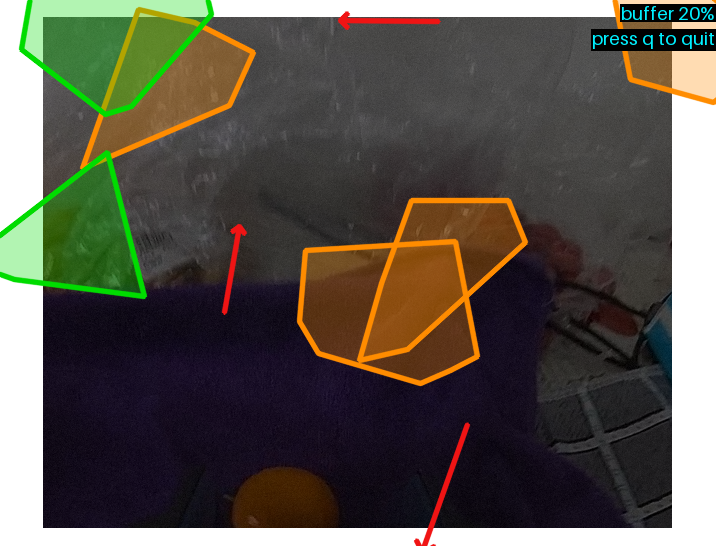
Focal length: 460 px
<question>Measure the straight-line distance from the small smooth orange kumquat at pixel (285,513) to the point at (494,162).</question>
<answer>16.5 centimetres.</answer>
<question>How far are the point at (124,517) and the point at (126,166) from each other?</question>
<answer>17.4 centimetres.</answer>
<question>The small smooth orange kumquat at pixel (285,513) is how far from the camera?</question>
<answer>12.0 centimetres.</answer>
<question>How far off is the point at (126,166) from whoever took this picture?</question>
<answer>22.0 centimetres.</answer>
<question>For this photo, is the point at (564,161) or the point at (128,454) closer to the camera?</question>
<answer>The point at (128,454).</answer>
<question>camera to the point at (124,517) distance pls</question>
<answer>13.1 centimetres.</answer>
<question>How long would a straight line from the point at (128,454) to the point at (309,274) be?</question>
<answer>12.3 centimetres.</answer>
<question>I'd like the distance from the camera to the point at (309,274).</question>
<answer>23.2 centimetres.</answer>
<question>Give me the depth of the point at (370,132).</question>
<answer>19.6 centimetres.</answer>
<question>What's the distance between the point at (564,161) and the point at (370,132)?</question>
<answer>16.0 centimetres.</answer>
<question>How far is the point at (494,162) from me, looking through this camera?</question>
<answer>19.9 centimetres.</answer>
